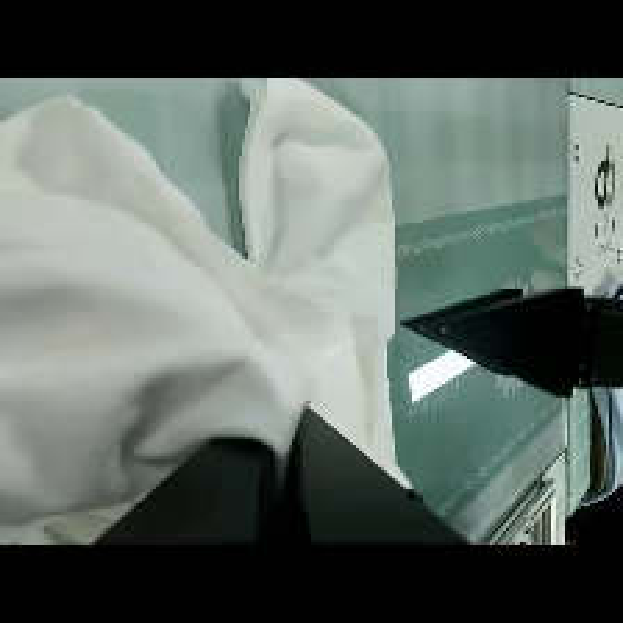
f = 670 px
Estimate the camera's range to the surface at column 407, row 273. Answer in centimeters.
approximately 49.0 cm
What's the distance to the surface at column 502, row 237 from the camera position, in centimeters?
approximately 63.4 cm
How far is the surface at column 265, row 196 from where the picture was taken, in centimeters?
approximately 34.4 cm
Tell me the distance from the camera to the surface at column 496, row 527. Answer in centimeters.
approximately 66.4 cm
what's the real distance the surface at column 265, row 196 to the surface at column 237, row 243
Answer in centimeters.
approximately 2.8 cm
